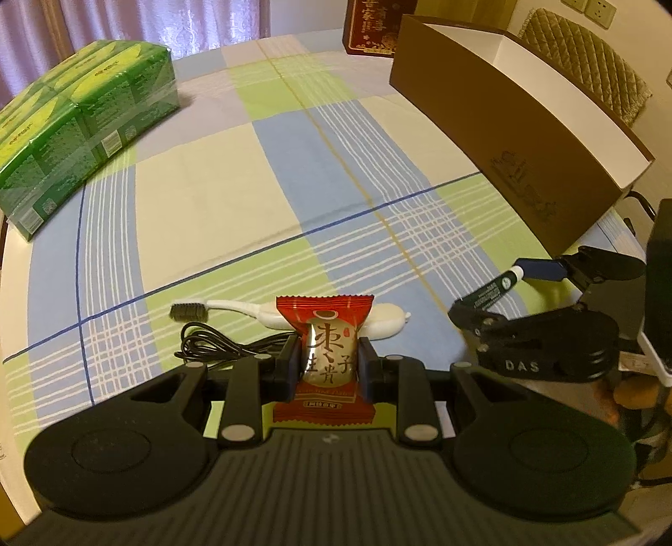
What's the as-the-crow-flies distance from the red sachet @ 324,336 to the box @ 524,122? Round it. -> It comes to 28 cm.
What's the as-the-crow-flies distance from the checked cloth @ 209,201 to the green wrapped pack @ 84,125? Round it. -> It comes to 18 cm.
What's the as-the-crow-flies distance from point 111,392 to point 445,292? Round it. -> It comes to 28 cm.
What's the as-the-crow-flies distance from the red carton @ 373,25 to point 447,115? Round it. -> It comes to 23 cm.
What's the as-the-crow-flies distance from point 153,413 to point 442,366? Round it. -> It comes to 20 cm.
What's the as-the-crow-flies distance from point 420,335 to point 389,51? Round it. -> It comes to 48 cm.
